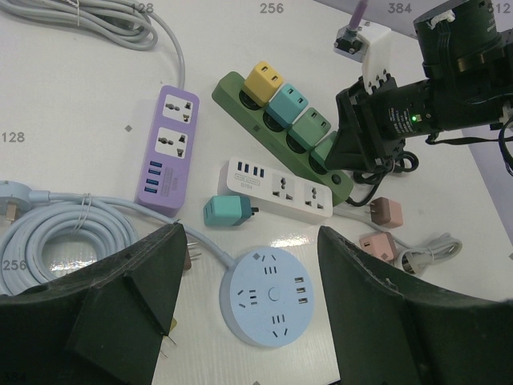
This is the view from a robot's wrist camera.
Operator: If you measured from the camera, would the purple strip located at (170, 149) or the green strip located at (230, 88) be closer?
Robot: The purple strip.
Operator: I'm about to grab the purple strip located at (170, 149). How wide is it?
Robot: 0.049 m.
